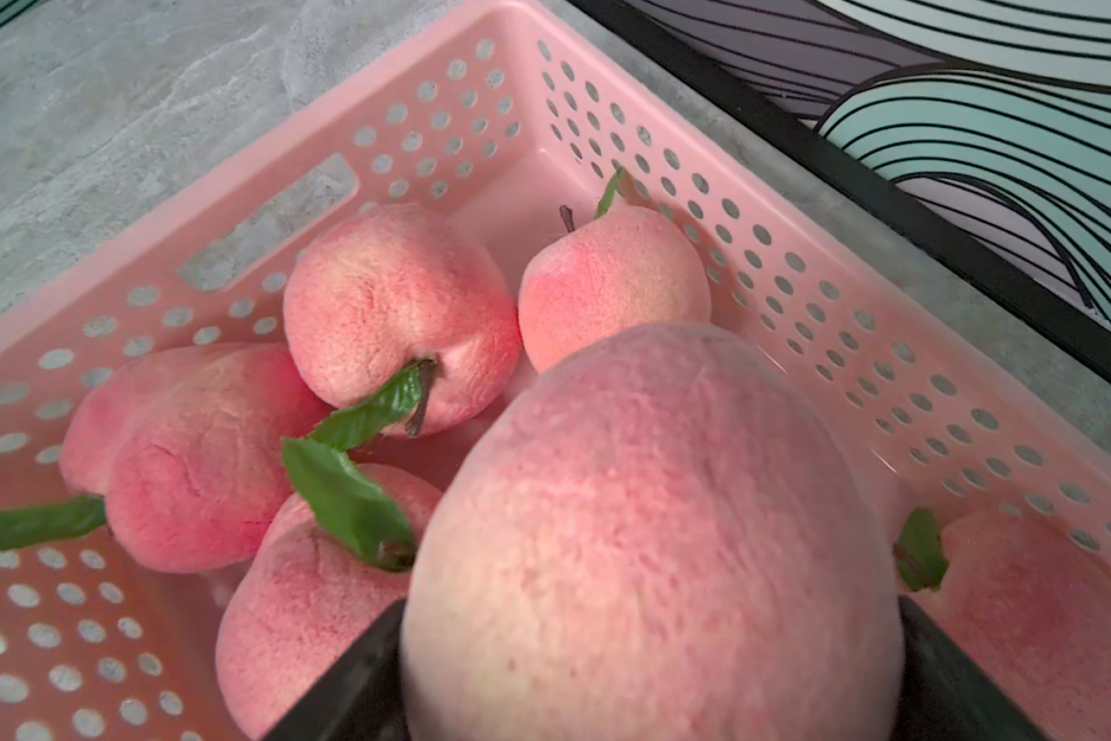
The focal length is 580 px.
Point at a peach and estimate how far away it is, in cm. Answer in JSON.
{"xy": [653, 639], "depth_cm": 6.4}
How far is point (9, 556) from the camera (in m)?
0.176
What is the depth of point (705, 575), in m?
0.066
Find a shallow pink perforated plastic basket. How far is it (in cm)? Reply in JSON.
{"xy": [54, 646], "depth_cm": 16.8}
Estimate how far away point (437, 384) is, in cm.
20.6
